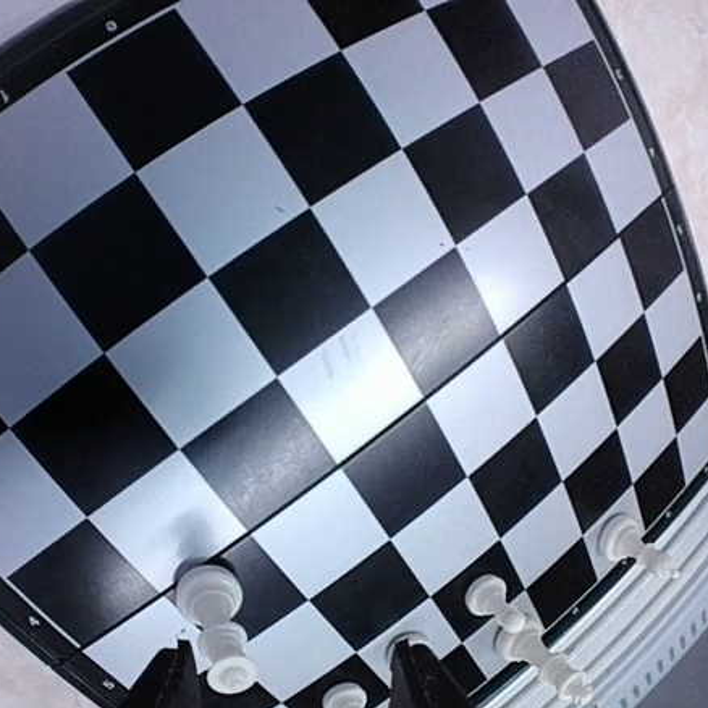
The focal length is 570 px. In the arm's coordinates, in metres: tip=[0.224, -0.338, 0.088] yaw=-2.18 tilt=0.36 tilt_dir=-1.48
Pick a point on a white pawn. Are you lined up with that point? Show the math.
White pawn: pixel (217, 629)
Spot straight below the gripper: (225, 523)
Error right in the image ~ -0.007 m
Error up in the image ~ -0.023 m
Image right, in the arm's axes = (cos(yaw), sin(yaw)) = (cos(-2.18), sin(-2.18)) = (-0.572, -0.820)
Image up, in the arm's axes = (-sin(yaw), cos(yaw)) = (0.820, -0.572)
Move = error right * image right + error up * image up = -0.007 * (-0.572, -0.820) + (-0.023) * (0.820, -0.572) = (-0.015, 0.019) m
New position = tip + move = (0.224, -0.338) + (-0.015, 0.019) = (0.209, -0.319) m
Distance to move = sqrt((-0.015)**2 + 0.019**2) = 0.024 m
Lined up (within 0.02 m)? 0.024 >= 0.02, so no
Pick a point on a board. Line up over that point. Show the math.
Board: pixel (252, 291)
Spot straight below the gripper: (225, 523)
Error right in the image ~ 0.010 m
Error up in the image ~ 0.063 m
Image right, in the arm's axes = (cos(yaw), sin(yaw)) = (cos(-2.18), sin(-2.18)) = (-0.572, -0.820)
Image up, in the arm's axes = (-sin(yaw), cos(yaw)) = (0.820, -0.572)
Move = error right * image right + error up * image up = 0.010 * (-0.572, -0.820) + 0.063 * (0.820, -0.572) = (0.046, -0.044) m
New position = tip + move = (0.224, -0.338) + (0.046, -0.044) = (0.270, -0.382) m
Distance to move = sqrt(0.046**2 + (-0.044)**2) = 0.064 m
Already lined up (within 0.02 m)? 0.064 >= 0.02, so no
